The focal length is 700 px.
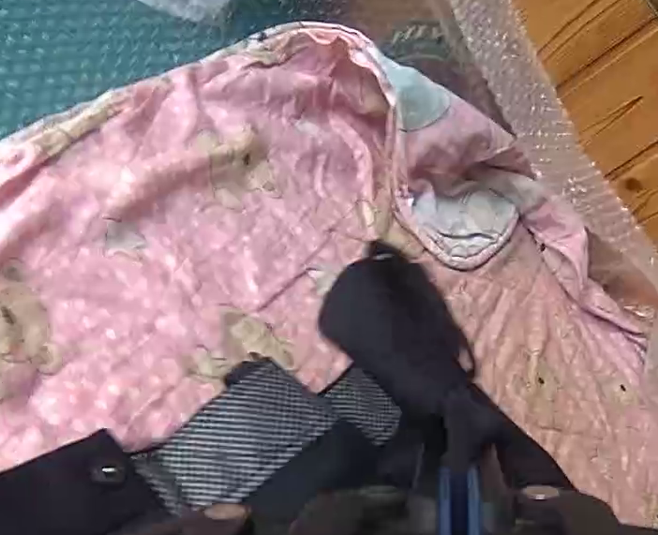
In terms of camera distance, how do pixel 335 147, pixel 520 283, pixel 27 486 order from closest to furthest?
pixel 27 486 < pixel 335 147 < pixel 520 283

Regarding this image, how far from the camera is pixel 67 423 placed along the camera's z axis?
0.872 feet

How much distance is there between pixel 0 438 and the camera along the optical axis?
9.63 inches

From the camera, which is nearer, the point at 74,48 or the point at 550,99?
the point at 74,48

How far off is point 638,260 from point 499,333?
126 millimetres

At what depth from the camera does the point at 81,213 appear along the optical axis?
0.32 metres

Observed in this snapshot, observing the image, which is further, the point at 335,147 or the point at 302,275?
the point at 335,147

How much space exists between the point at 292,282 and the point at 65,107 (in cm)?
16.0

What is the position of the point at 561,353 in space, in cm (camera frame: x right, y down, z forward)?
(18.4, 6.8, 53.1)

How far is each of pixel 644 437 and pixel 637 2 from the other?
0.37 metres

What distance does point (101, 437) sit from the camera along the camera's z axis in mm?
268

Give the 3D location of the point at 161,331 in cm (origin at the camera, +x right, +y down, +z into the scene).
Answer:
(-7.8, 2.9, 31.9)

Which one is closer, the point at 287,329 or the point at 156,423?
the point at 156,423

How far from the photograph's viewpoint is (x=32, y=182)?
1.015ft

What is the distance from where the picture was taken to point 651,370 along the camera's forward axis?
0.56 meters

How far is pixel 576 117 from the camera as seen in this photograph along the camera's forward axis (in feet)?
1.80

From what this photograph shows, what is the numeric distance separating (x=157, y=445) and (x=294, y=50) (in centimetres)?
29.7

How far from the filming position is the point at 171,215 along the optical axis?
35.7 centimetres

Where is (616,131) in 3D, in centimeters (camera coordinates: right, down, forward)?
(23.5, -11.6, 54.0)

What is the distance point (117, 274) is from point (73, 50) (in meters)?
0.15

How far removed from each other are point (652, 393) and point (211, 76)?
1.469 feet

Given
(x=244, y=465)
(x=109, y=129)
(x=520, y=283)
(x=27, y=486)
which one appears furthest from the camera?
(x=520, y=283)

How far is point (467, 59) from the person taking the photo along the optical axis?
1.569 ft
